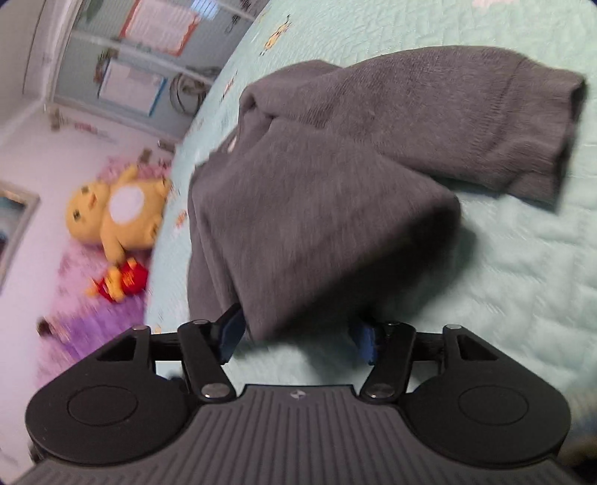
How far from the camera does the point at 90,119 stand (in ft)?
5.95

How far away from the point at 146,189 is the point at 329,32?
127.7 cm

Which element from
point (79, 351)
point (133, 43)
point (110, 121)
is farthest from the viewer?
point (110, 121)

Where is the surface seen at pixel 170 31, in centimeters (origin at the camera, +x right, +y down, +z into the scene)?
(-104.4, -172.0, 157.0)

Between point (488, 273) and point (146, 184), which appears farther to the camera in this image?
point (146, 184)

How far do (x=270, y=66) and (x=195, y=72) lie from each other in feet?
6.56

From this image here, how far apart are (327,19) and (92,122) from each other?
8.345 ft

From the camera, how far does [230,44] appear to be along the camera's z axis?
180.2 cm

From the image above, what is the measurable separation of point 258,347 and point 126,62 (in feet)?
8.54

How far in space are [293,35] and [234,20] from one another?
6.155ft

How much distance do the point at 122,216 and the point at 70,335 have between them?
25.02 inches

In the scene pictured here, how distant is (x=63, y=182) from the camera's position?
141.3 centimetres

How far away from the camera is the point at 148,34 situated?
153.5cm

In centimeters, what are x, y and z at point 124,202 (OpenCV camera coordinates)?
(-88.4, -21.5, 119.6)

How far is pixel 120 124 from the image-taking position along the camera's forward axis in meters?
2.03

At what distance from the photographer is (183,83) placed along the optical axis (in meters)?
1.97

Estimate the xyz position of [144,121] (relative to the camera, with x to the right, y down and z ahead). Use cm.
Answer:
(-145.7, -115.3, 213.4)

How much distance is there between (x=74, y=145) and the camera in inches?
62.86

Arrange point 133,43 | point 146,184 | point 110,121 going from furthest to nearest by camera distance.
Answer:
point 110,121 → point 133,43 → point 146,184

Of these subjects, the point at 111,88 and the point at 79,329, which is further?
the point at 111,88

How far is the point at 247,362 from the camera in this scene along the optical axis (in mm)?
242

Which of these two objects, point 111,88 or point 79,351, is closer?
point 79,351

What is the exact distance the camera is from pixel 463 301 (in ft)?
0.34
